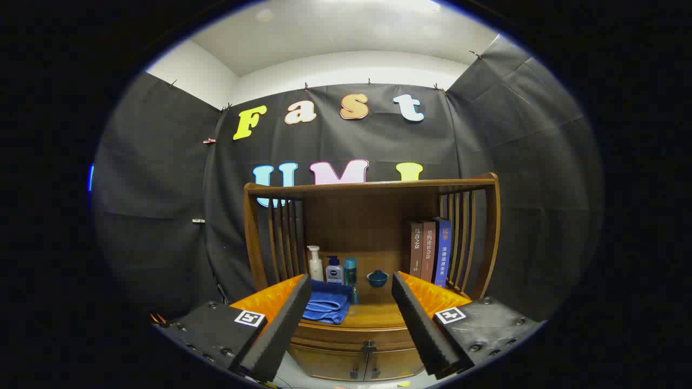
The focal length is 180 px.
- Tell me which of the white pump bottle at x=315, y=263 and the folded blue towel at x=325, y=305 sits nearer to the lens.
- Should be the folded blue towel.
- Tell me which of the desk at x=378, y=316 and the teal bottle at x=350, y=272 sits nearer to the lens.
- Should be the desk.
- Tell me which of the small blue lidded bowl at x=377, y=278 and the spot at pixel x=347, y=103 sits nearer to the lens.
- Should be the small blue lidded bowl at x=377, y=278.
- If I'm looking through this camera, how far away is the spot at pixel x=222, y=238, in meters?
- Roughly 1.023 m from the viewpoint.
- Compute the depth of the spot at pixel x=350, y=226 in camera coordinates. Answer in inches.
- 26.5 in from the camera.
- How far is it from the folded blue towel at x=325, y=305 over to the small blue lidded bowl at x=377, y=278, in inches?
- ~8.9 in
